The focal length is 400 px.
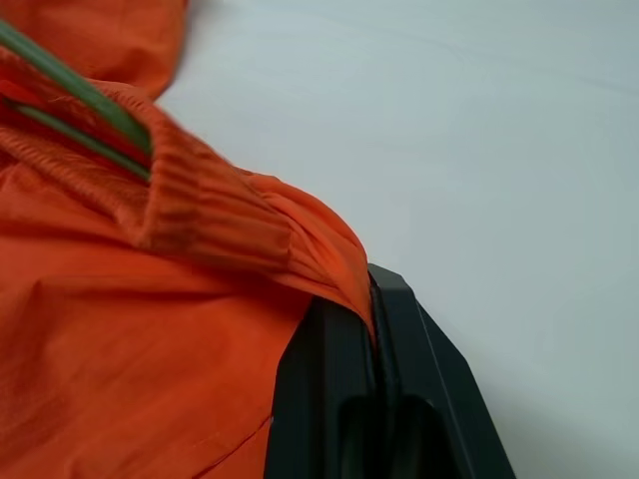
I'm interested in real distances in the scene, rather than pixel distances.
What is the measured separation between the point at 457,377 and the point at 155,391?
6.9 cm

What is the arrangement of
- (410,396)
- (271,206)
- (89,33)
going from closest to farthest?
(410,396), (271,206), (89,33)

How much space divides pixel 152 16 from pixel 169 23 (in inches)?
0.44

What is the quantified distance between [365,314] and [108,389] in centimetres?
6.8

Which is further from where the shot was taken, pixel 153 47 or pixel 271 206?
pixel 153 47

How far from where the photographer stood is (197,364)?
0.311 ft

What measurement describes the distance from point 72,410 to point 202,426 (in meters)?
0.03

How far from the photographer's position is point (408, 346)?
0.06 meters

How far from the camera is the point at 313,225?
3.10 inches

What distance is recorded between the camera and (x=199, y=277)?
0.324 ft

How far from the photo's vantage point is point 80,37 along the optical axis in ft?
0.75

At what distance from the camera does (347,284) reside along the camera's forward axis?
0.07 m

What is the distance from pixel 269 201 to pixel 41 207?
0.06 metres

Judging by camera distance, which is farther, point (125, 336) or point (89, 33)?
point (89, 33)

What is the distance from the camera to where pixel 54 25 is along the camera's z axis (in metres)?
0.23

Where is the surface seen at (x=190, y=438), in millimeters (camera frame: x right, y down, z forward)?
(-28, 44, 86)

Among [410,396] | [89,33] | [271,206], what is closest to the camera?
[410,396]

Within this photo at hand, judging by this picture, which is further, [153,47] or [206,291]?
[153,47]

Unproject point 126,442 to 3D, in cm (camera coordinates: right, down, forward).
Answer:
(-4.3, 4.6, 8.7)

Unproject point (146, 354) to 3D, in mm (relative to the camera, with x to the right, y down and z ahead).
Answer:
(-42, 28, 96)

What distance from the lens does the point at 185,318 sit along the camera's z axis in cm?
9.9

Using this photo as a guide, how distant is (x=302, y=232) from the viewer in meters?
0.08

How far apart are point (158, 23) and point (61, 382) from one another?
237 mm
